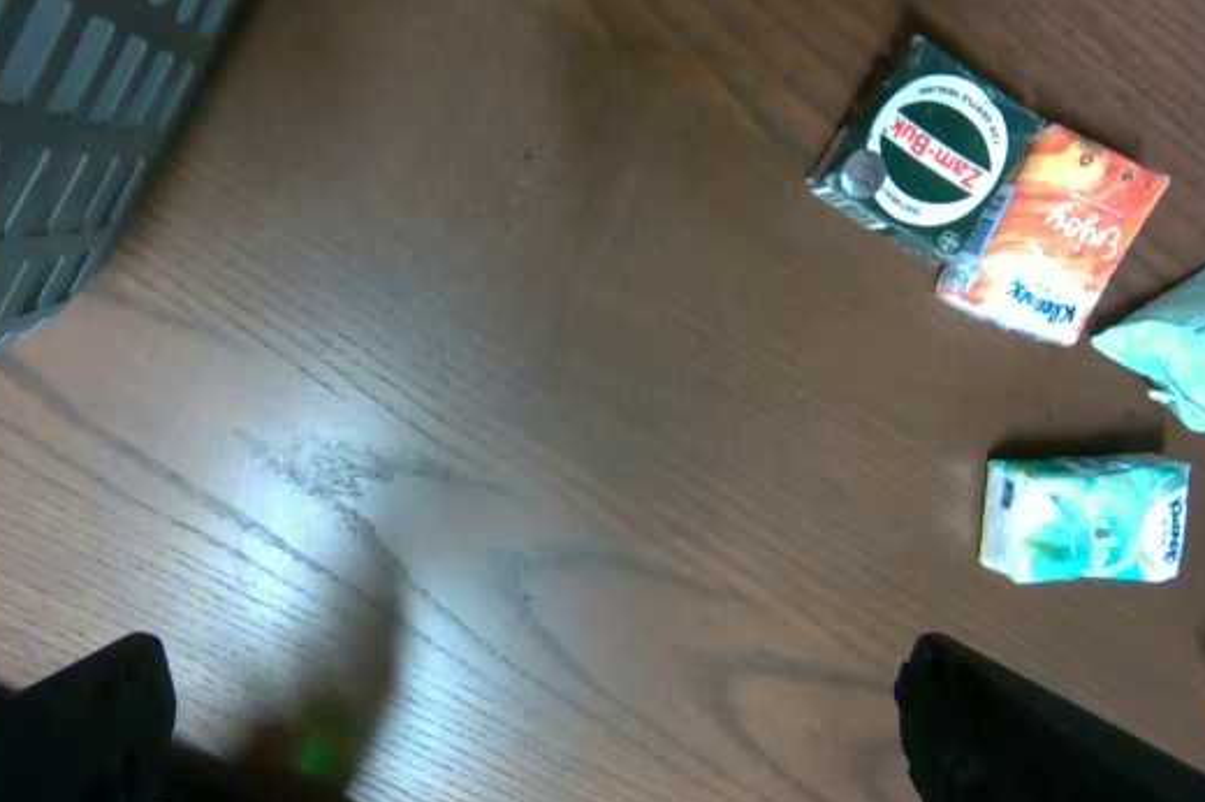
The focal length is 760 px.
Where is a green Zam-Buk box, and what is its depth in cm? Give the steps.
Location: (923, 158)
Opposite edges: (855, 107), (997, 199)
Apparent size = √((997 - 855)² + (199 - 107)²) = 169 px
Real size ≈ 6.6 cm
Depth = focal length × real size / apparent size = 760 × 6.6 / 169 = 29.7 cm
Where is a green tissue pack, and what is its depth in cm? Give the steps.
Location: (1083, 515)
Opposite edges: (1084, 458), (1086, 579)
Apparent size = √((1086 - 1084)² + (579 - 458)²) = 121 px
Real size ≈ 5.2 cm
Depth = focal length × real size / apparent size = 760 × 5.2 / 121 = 32.7 cm
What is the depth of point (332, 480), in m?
0.34
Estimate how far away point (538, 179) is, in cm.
30.9
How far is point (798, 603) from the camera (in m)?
0.36
